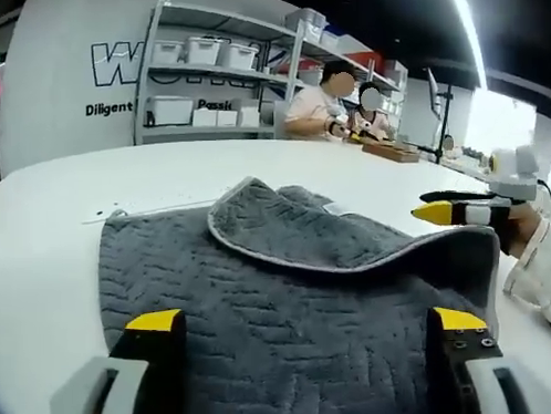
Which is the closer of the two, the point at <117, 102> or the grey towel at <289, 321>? grey towel at <289, 321>
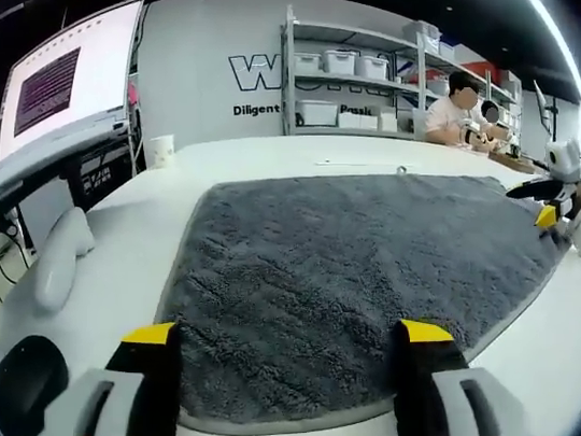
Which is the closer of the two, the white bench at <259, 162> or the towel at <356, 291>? towel
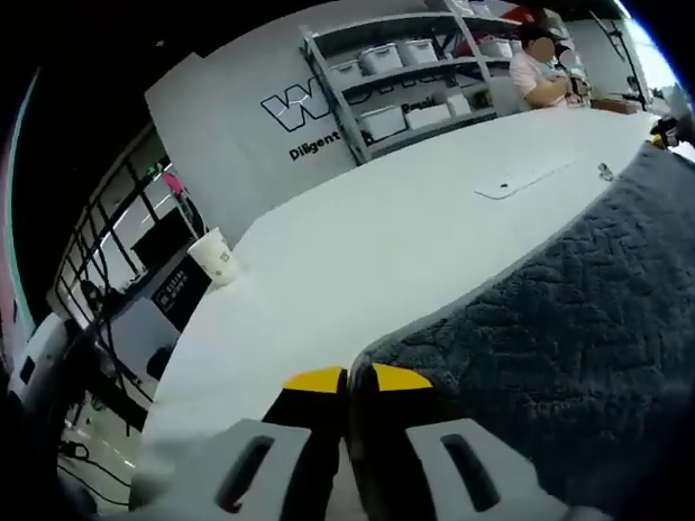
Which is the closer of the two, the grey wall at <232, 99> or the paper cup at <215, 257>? paper cup
